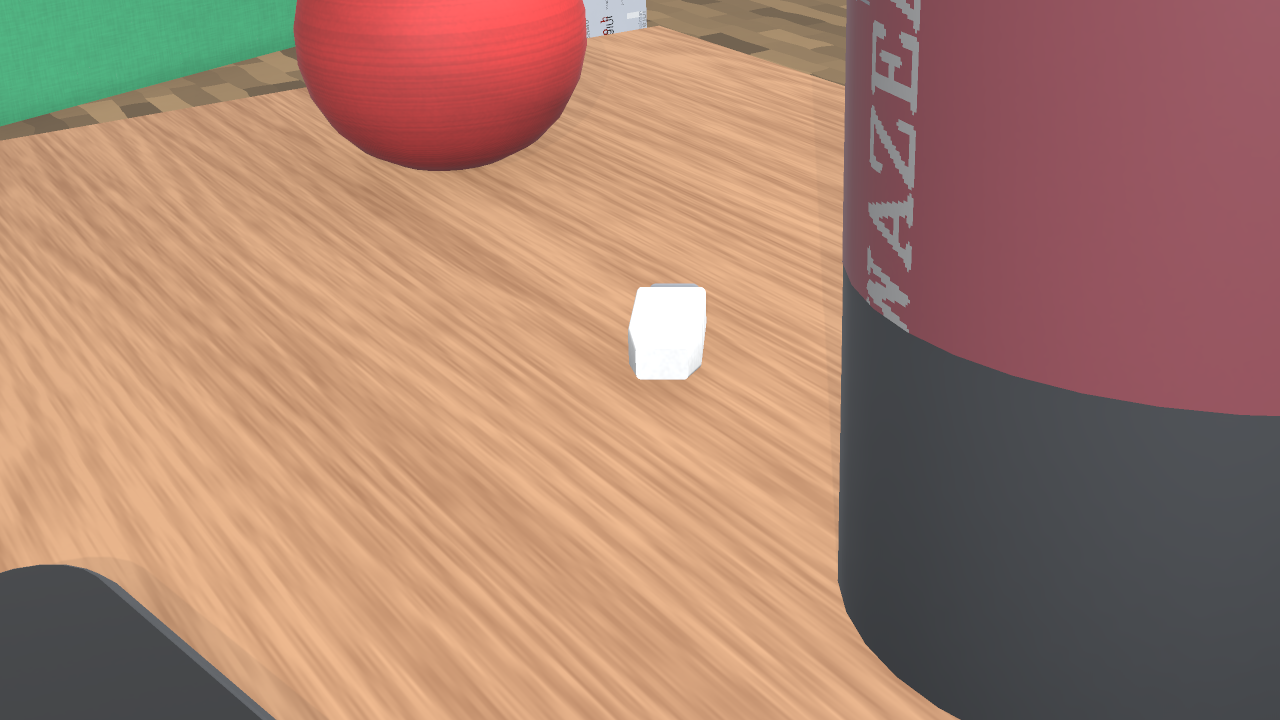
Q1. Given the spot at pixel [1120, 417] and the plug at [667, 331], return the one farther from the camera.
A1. plug at [667, 331]

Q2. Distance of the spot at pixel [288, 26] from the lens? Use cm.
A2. 335.4

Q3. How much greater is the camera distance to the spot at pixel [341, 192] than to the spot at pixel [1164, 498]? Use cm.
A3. 18.7

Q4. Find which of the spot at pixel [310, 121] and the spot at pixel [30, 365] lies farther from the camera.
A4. spot at pixel [310, 121]

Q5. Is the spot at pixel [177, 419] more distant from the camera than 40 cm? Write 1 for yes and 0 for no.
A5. 0

